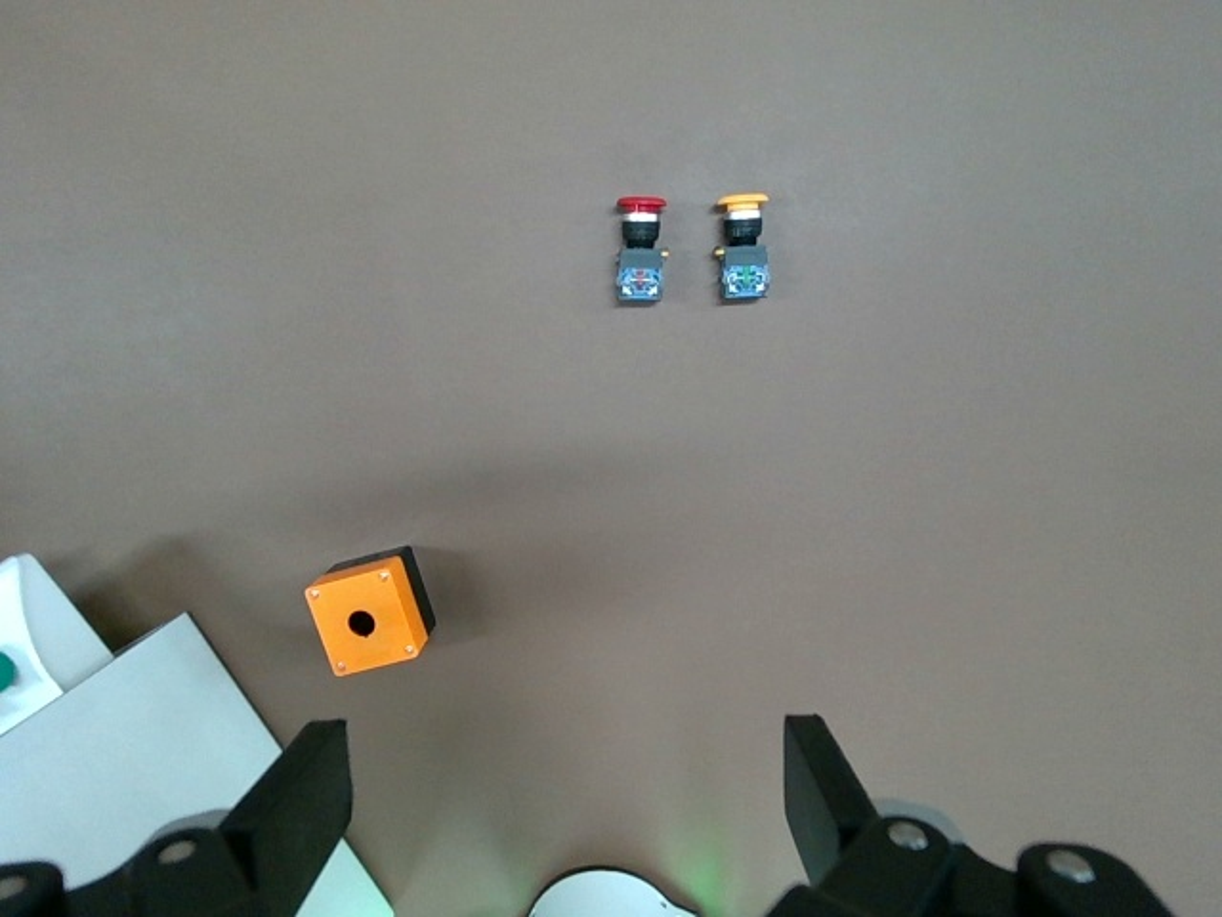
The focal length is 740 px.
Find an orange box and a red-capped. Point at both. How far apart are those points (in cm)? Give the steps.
Orange box: at (371, 610), depth ≈ 58.0 cm
Red-capped: at (638, 201), depth ≈ 55.3 cm
Difference in the image plane ≈ 37.6 cm
Depth difference = 58.0 - 55.3 = 2.7 cm
Distance = √(difference in the image plane² + depth difference²) = √(37.6² + 2.7²) = 37.7 cm
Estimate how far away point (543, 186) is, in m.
0.578
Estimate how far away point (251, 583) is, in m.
0.642
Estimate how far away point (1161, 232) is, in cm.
58.0
